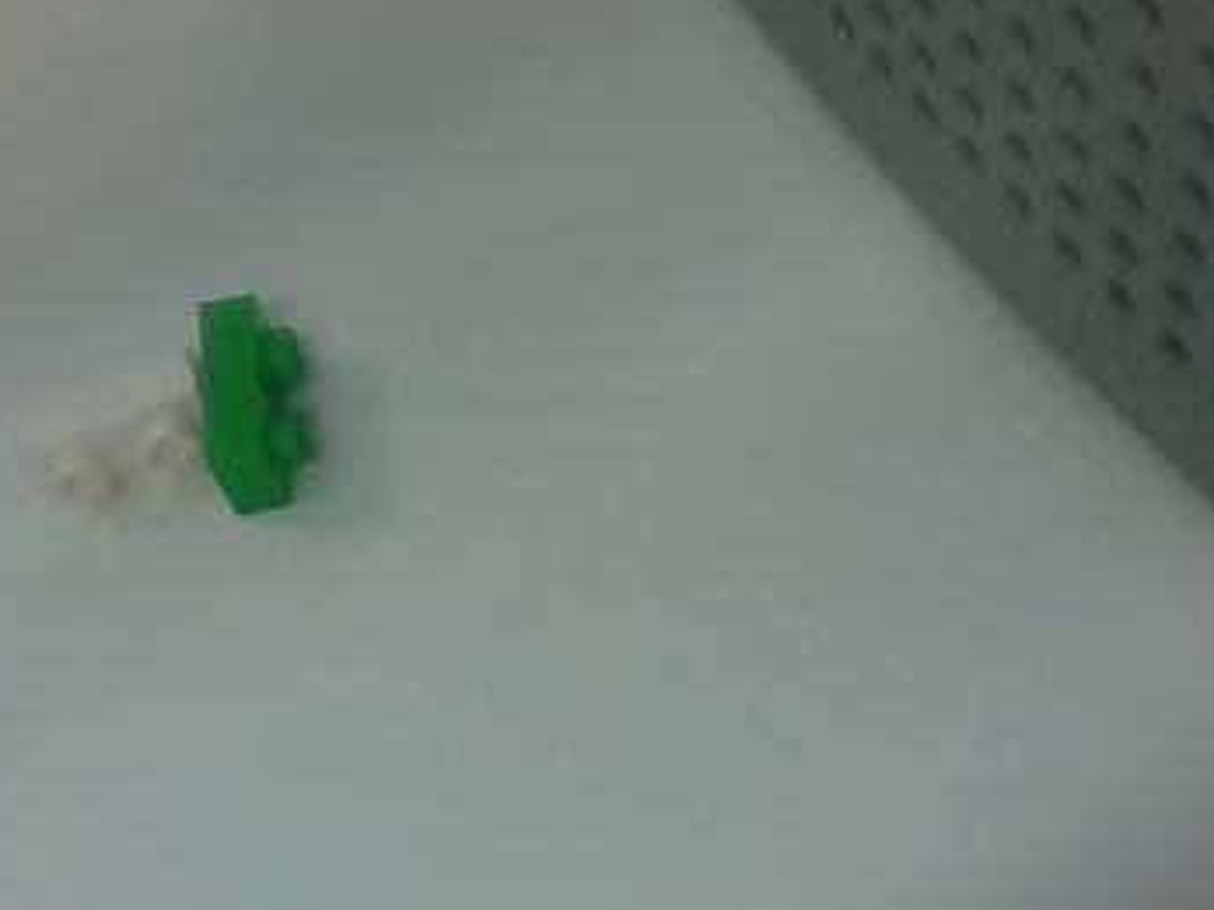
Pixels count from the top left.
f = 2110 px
The camera is separated from the green block located at [250, 358] by 334 mm.
The length of the green block located at [250, 358] is about 35 mm.
